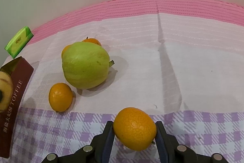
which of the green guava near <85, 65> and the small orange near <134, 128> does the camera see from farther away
the green guava
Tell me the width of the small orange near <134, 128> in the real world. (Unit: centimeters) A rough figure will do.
4 cm
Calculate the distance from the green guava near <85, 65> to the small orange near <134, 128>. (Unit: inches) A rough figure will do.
3 in
